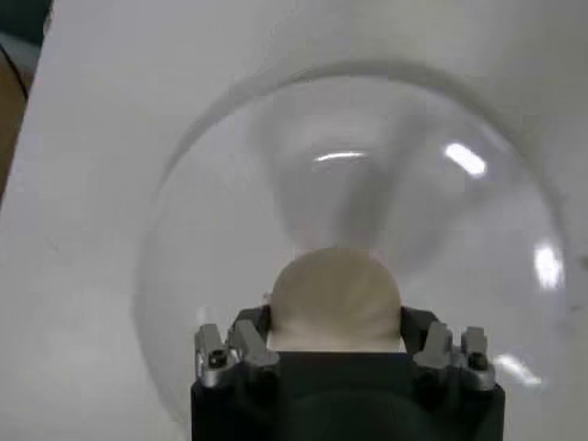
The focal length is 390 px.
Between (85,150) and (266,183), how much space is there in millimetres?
141

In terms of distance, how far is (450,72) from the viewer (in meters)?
0.29

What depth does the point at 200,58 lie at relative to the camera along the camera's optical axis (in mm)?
295

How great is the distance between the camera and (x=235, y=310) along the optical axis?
322mm

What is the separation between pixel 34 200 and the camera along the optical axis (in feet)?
1.03

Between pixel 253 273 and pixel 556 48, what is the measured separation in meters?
0.29

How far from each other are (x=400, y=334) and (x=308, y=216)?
12.9cm

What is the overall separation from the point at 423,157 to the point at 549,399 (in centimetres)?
24.9

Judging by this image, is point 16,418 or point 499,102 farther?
point 16,418

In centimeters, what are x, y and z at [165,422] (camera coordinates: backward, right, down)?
(-34.0, -11.0, 17.3)

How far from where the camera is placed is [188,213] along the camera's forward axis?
1.004 ft

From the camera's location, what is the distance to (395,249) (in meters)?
0.31

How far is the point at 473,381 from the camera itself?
0.476ft

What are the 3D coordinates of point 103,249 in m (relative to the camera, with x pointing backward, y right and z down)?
(-0.319, -0.151, 0.023)

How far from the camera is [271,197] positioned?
30.6cm

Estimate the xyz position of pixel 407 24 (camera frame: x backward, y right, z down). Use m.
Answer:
(-0.288, 0.085, -0.146)

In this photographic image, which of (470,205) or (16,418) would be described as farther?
(16,418)

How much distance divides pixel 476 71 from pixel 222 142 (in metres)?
0.20

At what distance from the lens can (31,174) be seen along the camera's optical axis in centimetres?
31.2

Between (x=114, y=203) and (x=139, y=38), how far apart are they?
0.12 m
